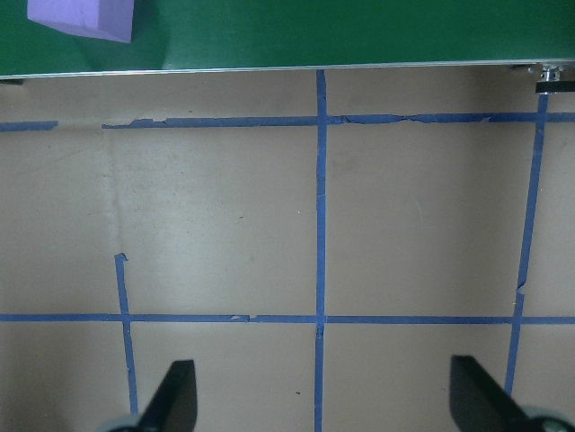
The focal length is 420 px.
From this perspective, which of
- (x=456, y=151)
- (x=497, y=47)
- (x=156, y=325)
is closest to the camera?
(x=497, y=47)

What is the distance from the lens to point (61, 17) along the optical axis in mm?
339

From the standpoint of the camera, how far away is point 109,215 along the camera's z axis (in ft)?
1.638

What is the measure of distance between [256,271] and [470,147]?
285 millimetres

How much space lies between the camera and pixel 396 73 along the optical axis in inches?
17.71

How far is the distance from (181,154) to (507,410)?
0.430 metres

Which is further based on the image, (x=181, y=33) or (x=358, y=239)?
(x=358, y=239)

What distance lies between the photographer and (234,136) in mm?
472

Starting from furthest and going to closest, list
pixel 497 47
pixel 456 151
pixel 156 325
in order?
pixel 156 325, pixel 456 151, pixel 497 47

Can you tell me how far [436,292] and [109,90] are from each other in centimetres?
44.7

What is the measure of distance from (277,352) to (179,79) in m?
0.349

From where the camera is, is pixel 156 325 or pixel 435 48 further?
pixel 156 325

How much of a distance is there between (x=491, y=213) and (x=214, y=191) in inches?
12.72

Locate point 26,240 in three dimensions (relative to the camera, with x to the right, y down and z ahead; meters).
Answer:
(-0.326, 0.031, 0.510)

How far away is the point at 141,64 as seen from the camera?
38.7 cm

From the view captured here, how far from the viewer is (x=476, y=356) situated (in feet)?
1.705

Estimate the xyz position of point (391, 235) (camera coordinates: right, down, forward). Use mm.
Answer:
(118, 23, 490)

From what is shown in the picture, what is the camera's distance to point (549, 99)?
449 mm

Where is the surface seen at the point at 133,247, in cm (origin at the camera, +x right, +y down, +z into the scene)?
(-19.2, 3.8, 50.7)

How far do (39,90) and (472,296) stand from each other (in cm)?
56.0

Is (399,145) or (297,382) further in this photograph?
(297,382)

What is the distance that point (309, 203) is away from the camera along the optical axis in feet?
1.594

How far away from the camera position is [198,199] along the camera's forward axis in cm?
49.0
